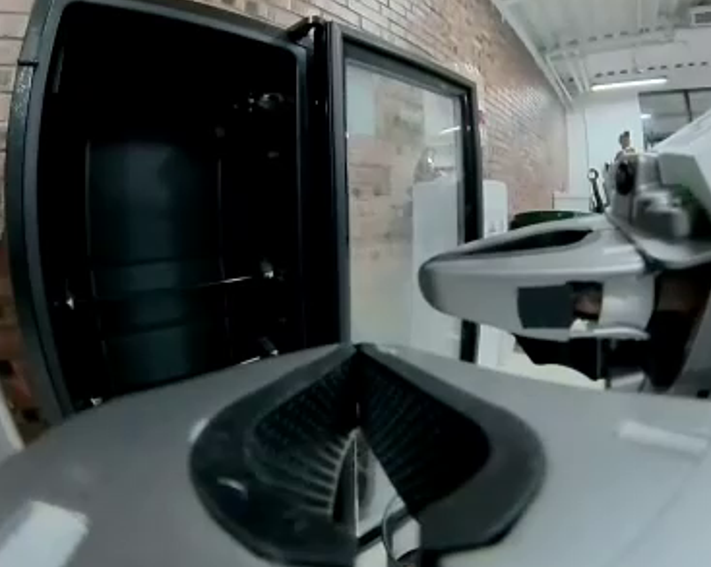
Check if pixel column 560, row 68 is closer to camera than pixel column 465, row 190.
no
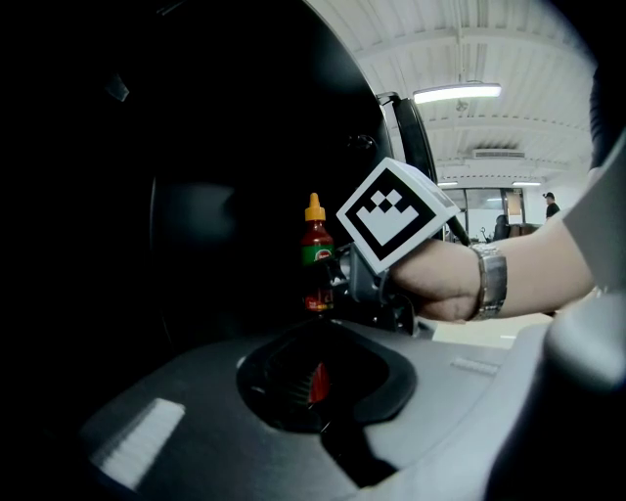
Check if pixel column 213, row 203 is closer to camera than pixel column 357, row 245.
no
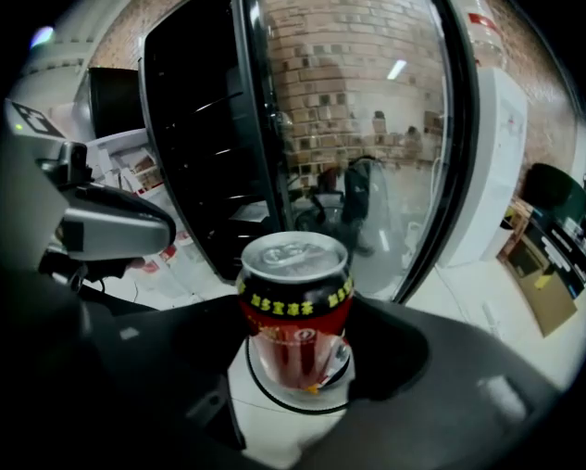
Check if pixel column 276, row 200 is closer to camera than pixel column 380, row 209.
yes
